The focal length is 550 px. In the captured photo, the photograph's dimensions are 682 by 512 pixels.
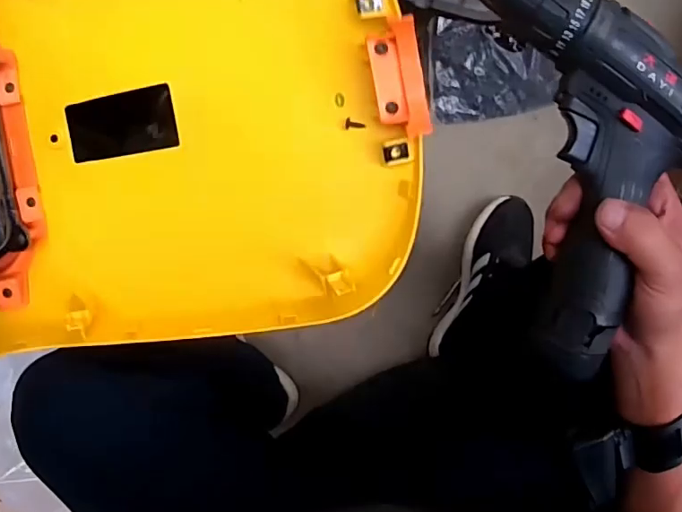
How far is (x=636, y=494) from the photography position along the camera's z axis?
0.313 m

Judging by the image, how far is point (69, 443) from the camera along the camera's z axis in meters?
0.397

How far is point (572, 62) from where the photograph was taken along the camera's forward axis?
265 mm

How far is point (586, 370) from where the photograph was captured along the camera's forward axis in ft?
0.954

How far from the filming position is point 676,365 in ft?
0.940

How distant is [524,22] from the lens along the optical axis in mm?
264

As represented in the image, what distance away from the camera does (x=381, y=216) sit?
1.203 feet
